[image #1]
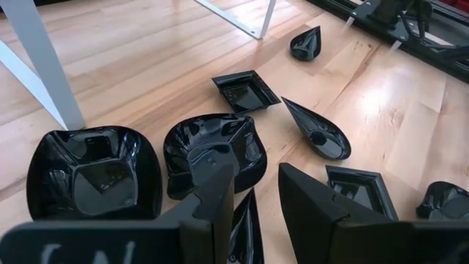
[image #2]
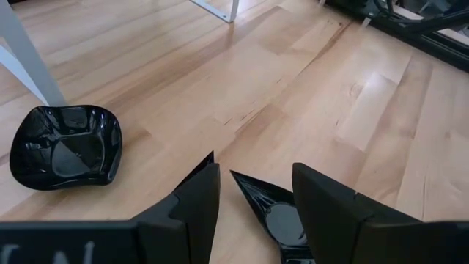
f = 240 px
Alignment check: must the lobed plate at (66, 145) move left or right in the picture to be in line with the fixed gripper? Right
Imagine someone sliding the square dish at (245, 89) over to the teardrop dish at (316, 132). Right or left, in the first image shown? Right
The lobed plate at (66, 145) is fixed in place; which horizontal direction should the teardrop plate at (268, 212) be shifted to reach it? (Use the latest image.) Left
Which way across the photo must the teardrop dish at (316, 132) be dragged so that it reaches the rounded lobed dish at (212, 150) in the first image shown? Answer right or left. Left
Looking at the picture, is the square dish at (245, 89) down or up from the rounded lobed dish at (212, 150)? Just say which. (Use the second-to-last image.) Up
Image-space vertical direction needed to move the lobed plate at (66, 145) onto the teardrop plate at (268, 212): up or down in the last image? Down
